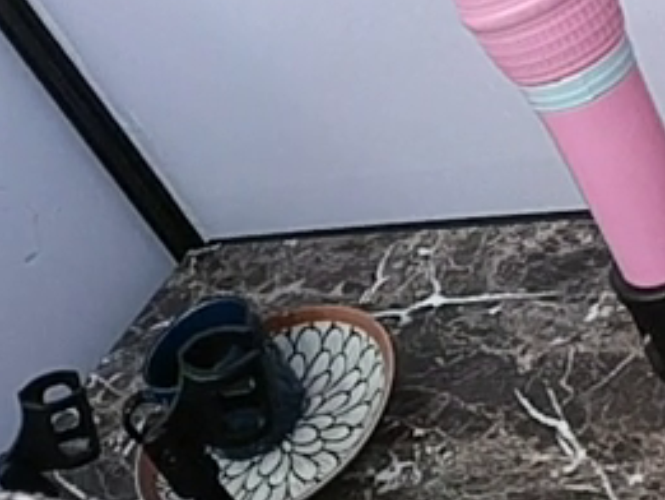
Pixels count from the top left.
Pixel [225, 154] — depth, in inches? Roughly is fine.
34
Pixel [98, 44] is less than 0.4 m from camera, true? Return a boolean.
False
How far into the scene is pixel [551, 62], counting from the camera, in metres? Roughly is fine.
0.23
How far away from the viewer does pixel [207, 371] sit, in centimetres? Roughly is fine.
39
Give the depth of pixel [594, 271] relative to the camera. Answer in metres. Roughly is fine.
0.59
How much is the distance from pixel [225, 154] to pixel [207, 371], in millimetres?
493
